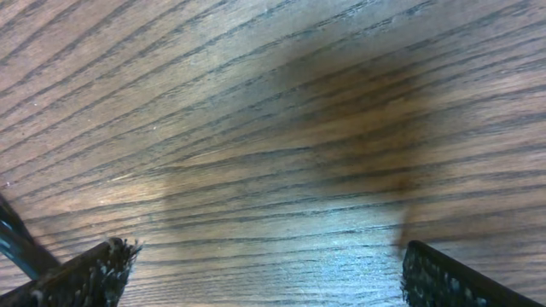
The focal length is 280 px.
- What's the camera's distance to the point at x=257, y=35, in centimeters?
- 9.1 cm
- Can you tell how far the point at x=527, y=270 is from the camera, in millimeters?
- 95 mm
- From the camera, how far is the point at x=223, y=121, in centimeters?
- 10.3 cm
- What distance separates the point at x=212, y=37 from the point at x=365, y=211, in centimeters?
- 8.2 cm
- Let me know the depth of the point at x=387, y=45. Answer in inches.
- 3.3 in
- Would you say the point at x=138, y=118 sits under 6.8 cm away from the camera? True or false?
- false
